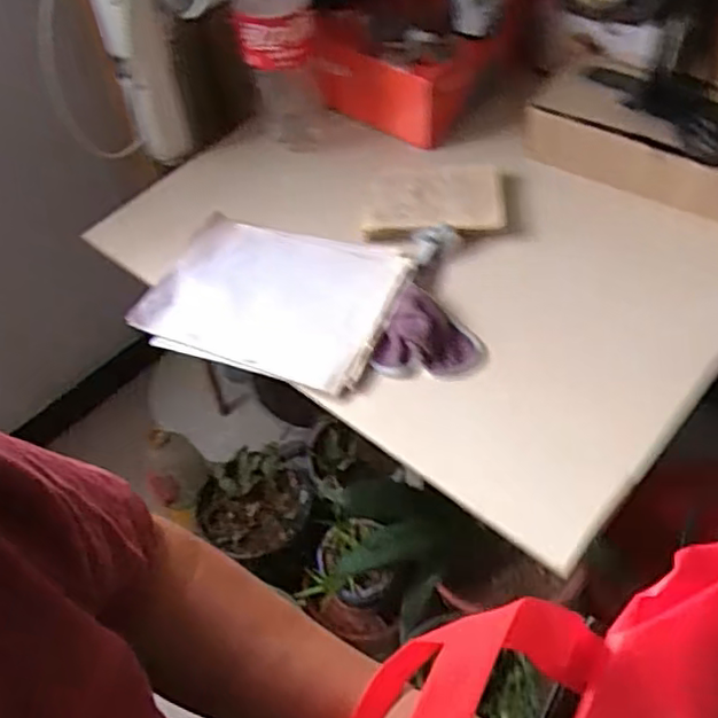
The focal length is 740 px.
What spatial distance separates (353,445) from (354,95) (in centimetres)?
59.5

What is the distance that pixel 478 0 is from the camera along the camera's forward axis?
40.01 inches

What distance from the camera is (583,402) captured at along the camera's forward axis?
0.842 m

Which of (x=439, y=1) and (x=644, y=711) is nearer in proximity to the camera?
(x=644, y=711)

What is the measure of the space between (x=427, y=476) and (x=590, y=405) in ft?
0.682

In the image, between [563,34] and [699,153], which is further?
[563,34]

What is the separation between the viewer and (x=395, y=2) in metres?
1.082

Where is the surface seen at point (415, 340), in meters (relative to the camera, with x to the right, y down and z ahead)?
(0.066, -0.022, 0.865)

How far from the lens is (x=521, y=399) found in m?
0.850

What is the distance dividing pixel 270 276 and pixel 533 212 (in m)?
0.368

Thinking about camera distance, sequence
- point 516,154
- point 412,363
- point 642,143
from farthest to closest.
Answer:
point 516,154 → point 642,143 → point 412,363

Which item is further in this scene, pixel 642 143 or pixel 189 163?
pixel 189 163

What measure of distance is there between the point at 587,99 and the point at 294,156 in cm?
41.9

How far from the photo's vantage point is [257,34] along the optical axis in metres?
0.935

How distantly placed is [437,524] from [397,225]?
1.465ft

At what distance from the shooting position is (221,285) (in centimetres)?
95.8

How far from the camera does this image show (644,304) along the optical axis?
0.907m

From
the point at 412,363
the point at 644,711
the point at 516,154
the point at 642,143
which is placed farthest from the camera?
the point at 516,154

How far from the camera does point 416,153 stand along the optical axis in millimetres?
1063

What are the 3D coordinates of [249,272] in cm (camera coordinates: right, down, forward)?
(-14.3, -11.3, 96.8)

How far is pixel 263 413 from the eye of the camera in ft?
4.957

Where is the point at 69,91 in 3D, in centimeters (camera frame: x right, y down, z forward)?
(-41.1, -38.0, 105.3)

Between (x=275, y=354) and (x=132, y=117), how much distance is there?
0.459 metres
